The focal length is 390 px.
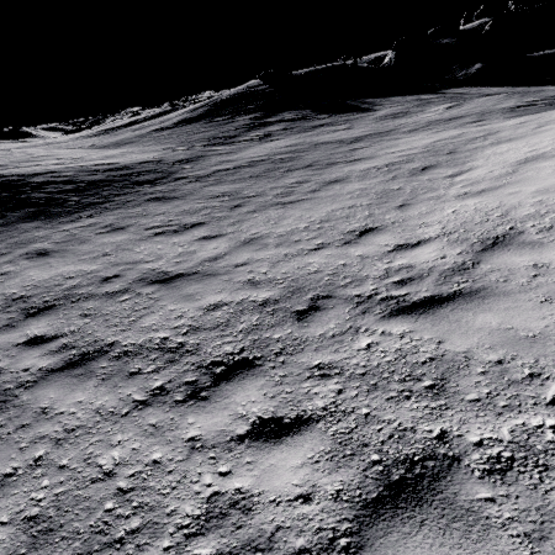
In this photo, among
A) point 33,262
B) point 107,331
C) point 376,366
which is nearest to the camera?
point 376,366

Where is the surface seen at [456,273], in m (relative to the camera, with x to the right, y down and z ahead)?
(2.22, -0.02, 5.27)

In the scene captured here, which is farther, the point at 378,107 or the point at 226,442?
the point at 378,107

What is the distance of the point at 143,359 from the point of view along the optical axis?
468cm

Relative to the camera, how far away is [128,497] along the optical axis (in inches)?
114

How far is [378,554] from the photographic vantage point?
228 centimetres

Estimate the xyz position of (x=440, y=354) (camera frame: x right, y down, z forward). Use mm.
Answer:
(1531, 752, 3868)

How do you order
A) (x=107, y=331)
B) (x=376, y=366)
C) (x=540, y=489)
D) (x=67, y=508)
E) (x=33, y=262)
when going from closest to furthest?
(x=540, y=489), (x=67, y=508), (x=376, y=366), (x=107, y=331), (x=33, y=262)

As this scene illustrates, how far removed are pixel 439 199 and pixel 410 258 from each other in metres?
2.75

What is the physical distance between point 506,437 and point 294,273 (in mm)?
3827

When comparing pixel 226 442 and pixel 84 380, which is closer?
pixel 226 442

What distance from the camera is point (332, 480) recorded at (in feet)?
9.22

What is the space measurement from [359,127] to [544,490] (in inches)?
715

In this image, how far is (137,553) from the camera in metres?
2.47

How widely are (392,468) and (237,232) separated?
6.48 metres

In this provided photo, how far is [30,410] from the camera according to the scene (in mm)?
4034

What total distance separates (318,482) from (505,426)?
1.46 m

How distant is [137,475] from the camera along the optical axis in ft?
10.1

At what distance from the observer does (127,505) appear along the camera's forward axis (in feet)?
9.27

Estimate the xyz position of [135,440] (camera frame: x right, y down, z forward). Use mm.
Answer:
(-1344, 1539, 3444)

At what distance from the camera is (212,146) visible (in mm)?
19783

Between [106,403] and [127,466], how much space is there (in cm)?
102

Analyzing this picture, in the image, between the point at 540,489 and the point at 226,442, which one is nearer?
the point at 540,489
